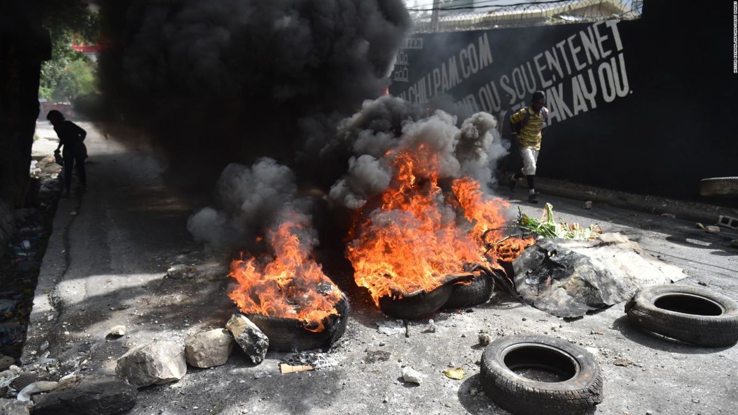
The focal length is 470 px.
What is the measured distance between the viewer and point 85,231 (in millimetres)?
8117

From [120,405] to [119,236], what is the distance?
5024 mm

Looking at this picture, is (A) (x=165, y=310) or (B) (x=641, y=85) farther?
(B) (x=641, y=85)

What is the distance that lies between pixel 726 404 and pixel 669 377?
437mm

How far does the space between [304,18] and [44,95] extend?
3308cm

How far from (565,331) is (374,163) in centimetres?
288

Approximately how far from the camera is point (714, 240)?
7691mm

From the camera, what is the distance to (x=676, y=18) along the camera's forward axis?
9.46 metres

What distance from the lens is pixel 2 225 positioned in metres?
7.93

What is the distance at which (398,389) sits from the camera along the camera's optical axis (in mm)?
3947

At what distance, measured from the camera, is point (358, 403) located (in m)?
3.77

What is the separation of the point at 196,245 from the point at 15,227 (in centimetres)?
373

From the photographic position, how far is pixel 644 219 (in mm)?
9117

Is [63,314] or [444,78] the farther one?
[444,78]

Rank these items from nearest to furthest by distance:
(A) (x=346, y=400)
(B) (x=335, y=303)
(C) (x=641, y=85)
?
1. (A) (x=346, y=400)
2. (B) (x=335, y=303)
3. (C) (x=641, y=85)

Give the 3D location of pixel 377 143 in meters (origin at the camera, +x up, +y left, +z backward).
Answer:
(0.85, -0.12, -6.18)

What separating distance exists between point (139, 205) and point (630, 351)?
367 inches

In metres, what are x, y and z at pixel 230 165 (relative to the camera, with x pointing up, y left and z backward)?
(0.64, 2.11, -7.09)

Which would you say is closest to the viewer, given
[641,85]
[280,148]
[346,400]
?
[346,400]

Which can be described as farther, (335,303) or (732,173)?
(732,173)

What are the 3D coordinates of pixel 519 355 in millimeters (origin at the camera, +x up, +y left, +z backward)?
(-1368, -1395, -4312)

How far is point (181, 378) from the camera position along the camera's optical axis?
13.5ft

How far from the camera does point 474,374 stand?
13.6ft
